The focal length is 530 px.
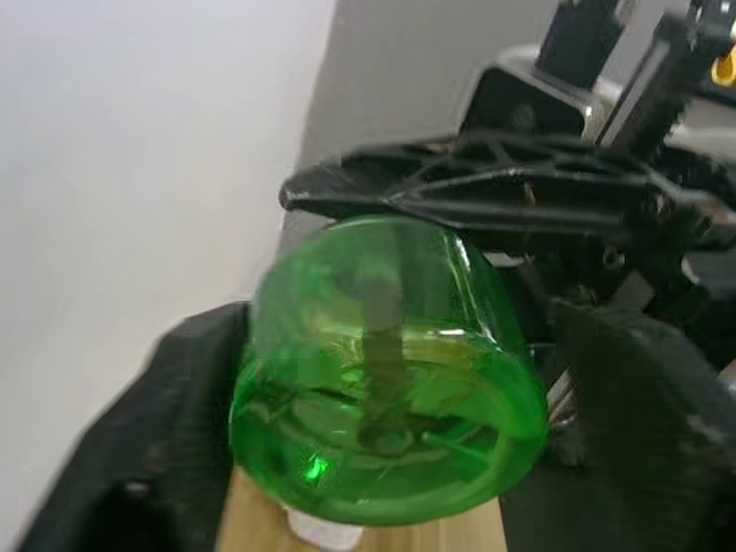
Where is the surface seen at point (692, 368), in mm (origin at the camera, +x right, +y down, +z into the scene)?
(43, 12, 70)

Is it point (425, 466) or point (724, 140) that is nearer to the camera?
point (425, 466)

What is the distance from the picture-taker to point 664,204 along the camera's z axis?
0.352 feet

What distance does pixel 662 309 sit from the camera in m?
0.114

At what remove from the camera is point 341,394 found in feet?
0.266

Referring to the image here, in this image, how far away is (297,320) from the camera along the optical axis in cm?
8.4

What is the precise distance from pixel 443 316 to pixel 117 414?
0.156 ft

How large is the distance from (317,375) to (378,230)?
3.3 cm

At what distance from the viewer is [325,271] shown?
93 mm

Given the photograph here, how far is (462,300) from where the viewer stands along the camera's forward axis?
88mm

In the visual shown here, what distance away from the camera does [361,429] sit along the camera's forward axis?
8.5cm

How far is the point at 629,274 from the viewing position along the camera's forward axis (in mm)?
116

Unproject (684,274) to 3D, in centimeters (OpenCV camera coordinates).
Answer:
(6.5, 0.0, 10.8)

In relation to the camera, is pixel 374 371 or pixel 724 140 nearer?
pixel 374 371

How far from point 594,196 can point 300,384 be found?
7.0 centimetres

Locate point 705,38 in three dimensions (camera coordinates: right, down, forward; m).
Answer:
(0.071, -0.050, 0.110)

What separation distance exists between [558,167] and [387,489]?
0.070 m

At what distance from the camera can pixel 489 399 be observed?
84mm

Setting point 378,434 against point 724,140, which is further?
point 724,140

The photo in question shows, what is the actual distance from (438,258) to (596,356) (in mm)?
31
